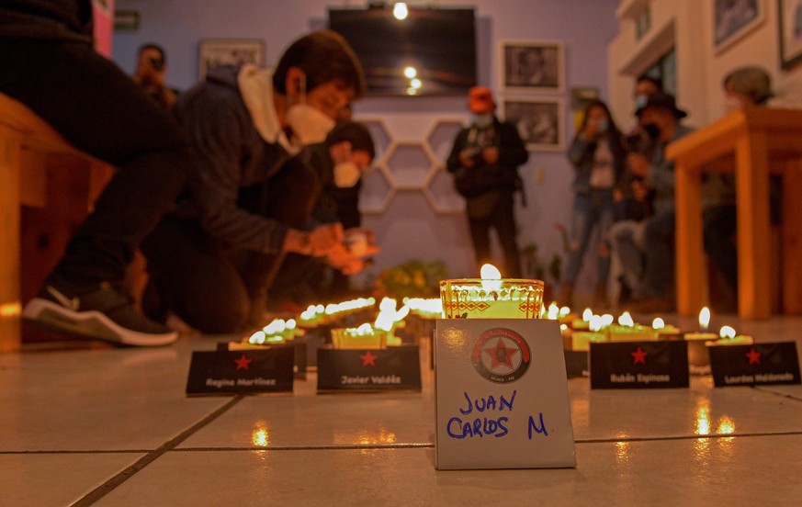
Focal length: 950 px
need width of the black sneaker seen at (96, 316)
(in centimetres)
9.4 cm

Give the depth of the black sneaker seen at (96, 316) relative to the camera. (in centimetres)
156.0 cm

